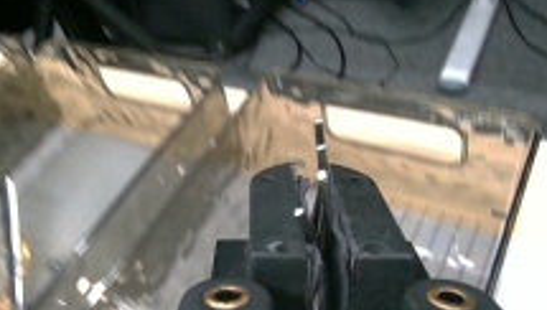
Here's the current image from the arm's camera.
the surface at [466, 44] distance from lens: 1443 mm.
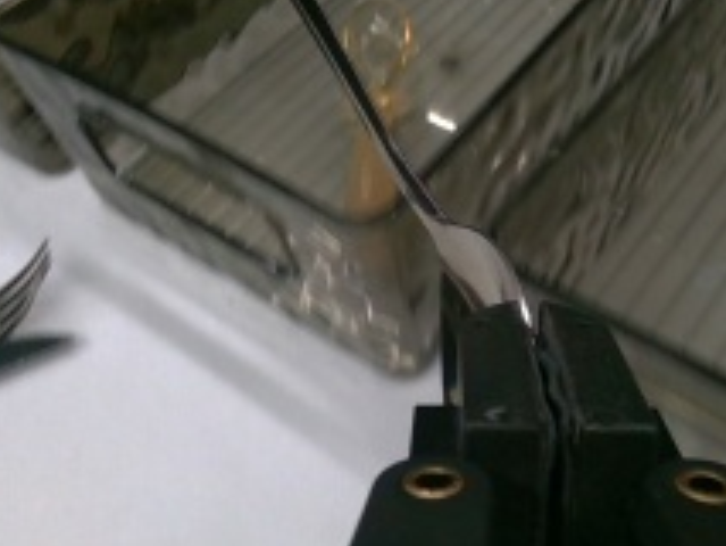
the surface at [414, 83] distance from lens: 304 mm.
